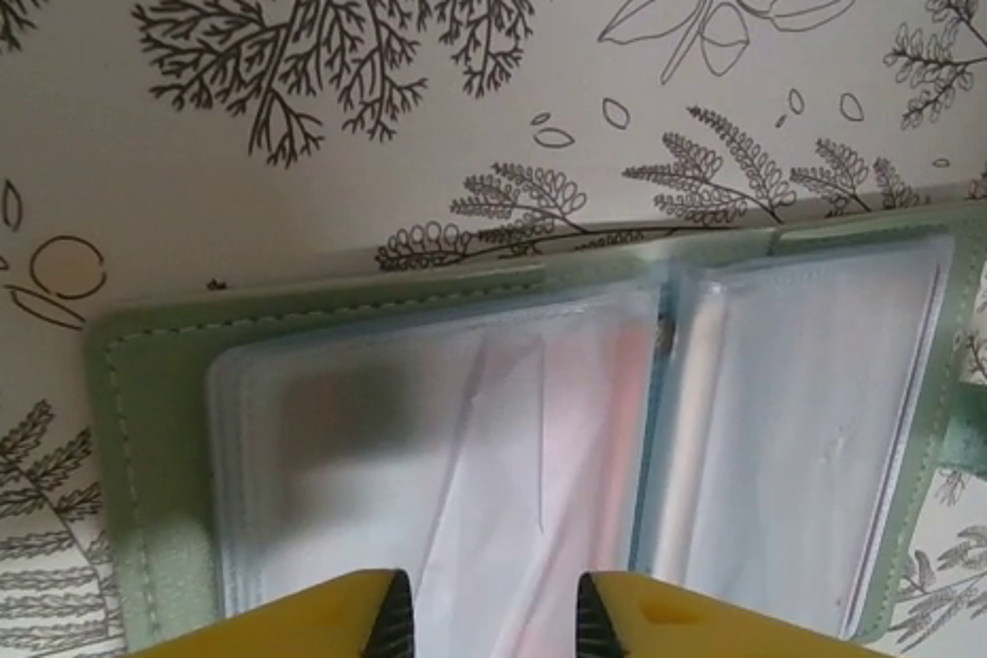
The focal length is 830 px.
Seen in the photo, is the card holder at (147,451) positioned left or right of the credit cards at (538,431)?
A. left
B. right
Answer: A.
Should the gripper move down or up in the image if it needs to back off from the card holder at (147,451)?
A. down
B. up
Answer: A.
